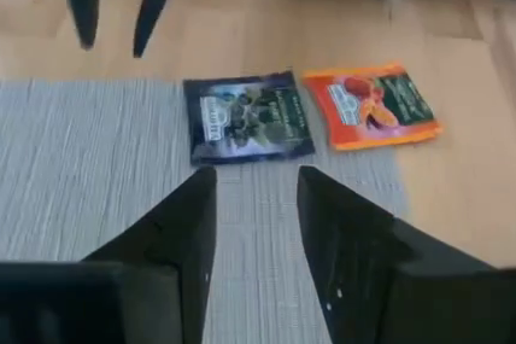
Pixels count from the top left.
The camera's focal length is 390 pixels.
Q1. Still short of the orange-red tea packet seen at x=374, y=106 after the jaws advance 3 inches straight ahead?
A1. Yes.

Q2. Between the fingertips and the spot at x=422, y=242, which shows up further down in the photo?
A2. The spot at x=422, y=242.

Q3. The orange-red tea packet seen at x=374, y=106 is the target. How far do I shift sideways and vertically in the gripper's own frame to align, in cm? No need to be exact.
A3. right: 9, down: 2

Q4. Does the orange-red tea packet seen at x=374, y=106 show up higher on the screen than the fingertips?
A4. Yes.

